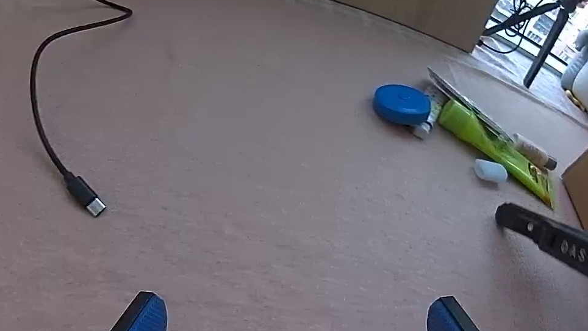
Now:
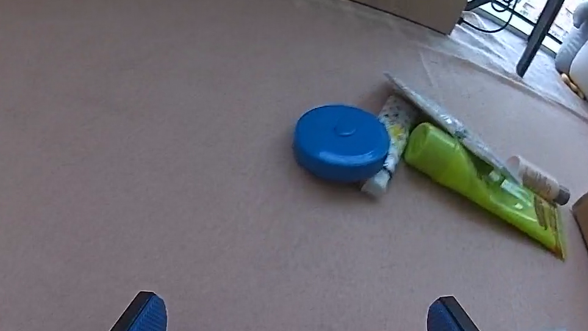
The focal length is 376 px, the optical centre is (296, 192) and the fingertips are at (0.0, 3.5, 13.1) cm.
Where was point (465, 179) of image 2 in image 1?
[477, 136]
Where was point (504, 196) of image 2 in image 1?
[506, 154]
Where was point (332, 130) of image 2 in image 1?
[397, 96]
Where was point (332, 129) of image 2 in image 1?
[396, 95]
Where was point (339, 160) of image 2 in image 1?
[401, 110]
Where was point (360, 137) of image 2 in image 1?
[413, 100]
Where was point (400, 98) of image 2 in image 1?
[435, 87]
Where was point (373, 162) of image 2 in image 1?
[421, 114]
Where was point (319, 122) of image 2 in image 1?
[388, 91]
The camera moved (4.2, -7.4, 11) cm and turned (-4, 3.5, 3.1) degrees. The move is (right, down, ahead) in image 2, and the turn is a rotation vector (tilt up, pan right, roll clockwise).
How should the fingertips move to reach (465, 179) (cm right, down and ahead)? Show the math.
In image 1: (477, 136)
Lens distortion: too large to triangulate
Estimated depth ≈ 20.1 cm
Right of the camera ≈ 9.7 cm
Down from the camera ≈ -0.7 cm
From the fingertips = (right, down, depth) - fingertips = (9.7, -0.7, 20.1) - (0.0, 3.5, 13.1) = (9.7, -4.2, 7.0) cm
Between the fingers? no
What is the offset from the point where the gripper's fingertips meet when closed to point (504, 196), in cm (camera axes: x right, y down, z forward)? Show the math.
In image 1: (506, 154)
Lens distortion: too large to triangulate
Estimated depth ≈ 21.2 cm
Right of the camera ≈ 13.2 cm
Down from the camera ≈ 0.3 cm
From the fingertips = (right, down, depth) - fingertips = (13.2, 0.3, 21.2) - (0.0, 3.5, 13.1) = (13.2, -3.2, 8.1) cm
Between the fingers? no
